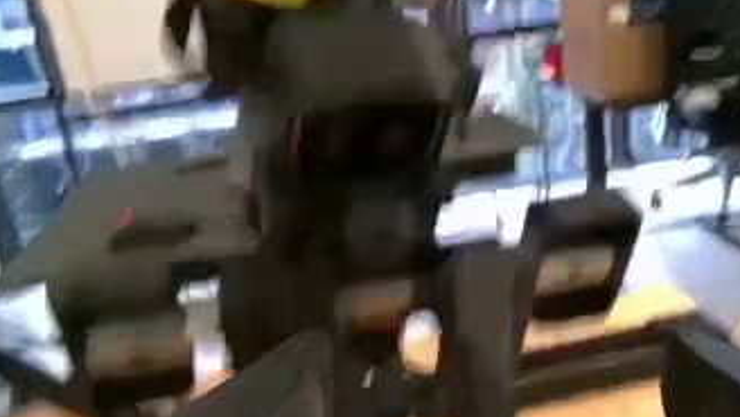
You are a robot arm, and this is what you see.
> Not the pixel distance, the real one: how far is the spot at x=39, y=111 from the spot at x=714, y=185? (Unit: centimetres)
322.4 cm
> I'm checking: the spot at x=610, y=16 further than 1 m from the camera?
yes
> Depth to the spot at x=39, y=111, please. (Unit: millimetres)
3410 mm
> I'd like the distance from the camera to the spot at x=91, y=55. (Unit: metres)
2.982 m
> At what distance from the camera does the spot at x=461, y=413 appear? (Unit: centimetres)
20.6 cm
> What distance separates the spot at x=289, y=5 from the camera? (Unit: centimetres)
25.2 cm
